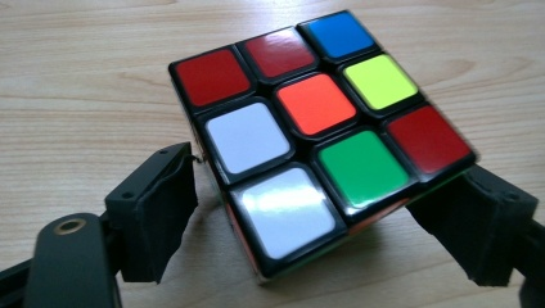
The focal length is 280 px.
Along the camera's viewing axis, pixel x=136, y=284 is 10.0 centimeters out.
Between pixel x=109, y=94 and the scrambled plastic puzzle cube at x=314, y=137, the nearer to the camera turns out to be the scrambled plastic puzzle cube at x=314, y=137.
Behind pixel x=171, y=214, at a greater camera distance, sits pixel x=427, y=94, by 7.1 centimeters.
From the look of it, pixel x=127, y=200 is 6.1 centimeters from the camera.
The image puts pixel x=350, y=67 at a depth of 7.1 centimeters.
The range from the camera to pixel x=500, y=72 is 15.7 centimeters.
